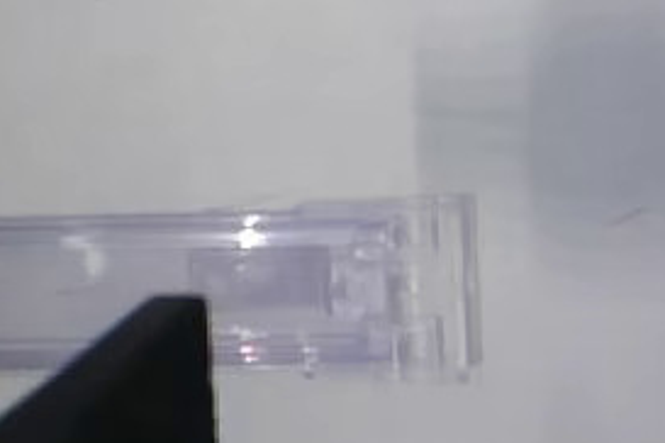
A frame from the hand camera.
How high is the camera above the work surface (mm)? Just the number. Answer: 244
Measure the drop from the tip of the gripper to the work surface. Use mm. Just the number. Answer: 129
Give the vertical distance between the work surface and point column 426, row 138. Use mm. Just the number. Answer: 0
